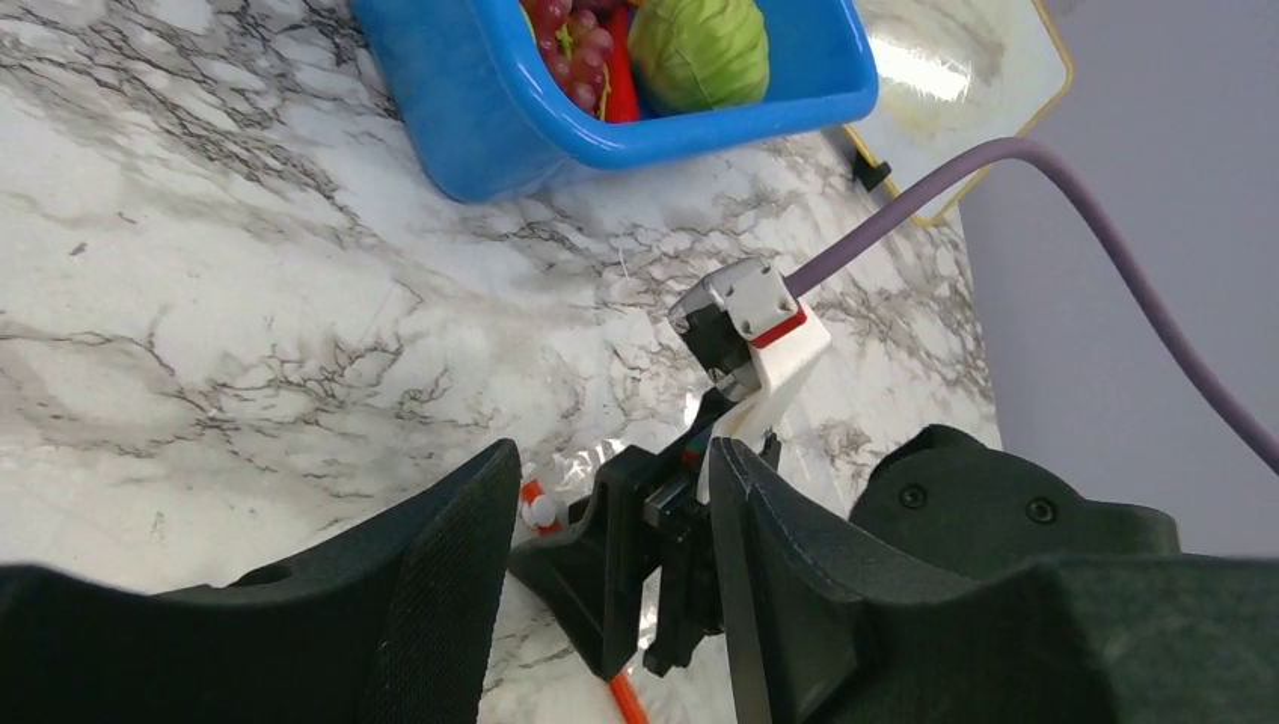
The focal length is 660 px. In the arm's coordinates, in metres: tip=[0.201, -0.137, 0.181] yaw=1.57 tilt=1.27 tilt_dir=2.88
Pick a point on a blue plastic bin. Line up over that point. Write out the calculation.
Blue plastic bin: pixel (509, 144)
Going straight down, the gripper lands at: (359, 508)
Offset right in the image ≈ 0.019 m
Offset up in the image ≈ 0.149 m
Image right, in the arm's axes = (cos(yaw), sin(yaw)) = (cos(1.57), sin(1.57)) = (0.001, 1.000)
Image up, in the arm's axes = (-sin(yaw), cos(yaw)) = (-1.000, 0.001)
Move = offset right × image right + offset up × image up = 0.019 × (0.001, 1.000) + 0.149 × (-1.000, 0.001) = (-0.149, 0.019) m
New position = tip + move = (0.201, -0.137) + (-0.149, 0.019) = (0.052, -0.118) m
Distance to move = √((-0.149)² + 0.019²) = 0.150 m
Lined up to begin with (within 0.02 m)? 0.150 ≥ 0.02, so no
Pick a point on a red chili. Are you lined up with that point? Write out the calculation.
Red chili: pixel (623, 101)
Going straight down, the gripper lands at: (359, 508)
Offset right in the image ≈ 0.115 m
Offset up in the image ≈ 0.249 m
Image right, in the arm's axes = (cos(yaw), sin(yaw)) = (cos(1.57), sin(1.57)) = (0.001, 1.000)
Image up, in the arm's axes = (-sin(yaw), cos(yaw)) = (-1.000, 0.001)
Move = offset right × image right + offset up × image up = 0.115 × (0.001, 1.000) + 0.249 × (-1.000, 0.001) = (-0.249, 0.115) m
New position = tip + move = (0.201, -0.137) + (-0.249, 0.115) = (-0.048, -0.022) m
Distance to move = √((-0.249)² + 0.115²) = 0.274 m
Lined up (within 0.02 m)? 0.274 ≥ 0.02, so no
